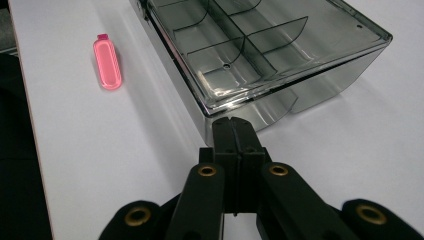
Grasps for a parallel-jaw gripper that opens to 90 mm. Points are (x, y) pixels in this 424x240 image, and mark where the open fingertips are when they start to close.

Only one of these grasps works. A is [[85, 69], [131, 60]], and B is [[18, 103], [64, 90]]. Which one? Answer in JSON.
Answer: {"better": "A", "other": "misses"}

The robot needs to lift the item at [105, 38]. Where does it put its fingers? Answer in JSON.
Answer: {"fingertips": [[83, 68], [132, 57]]}

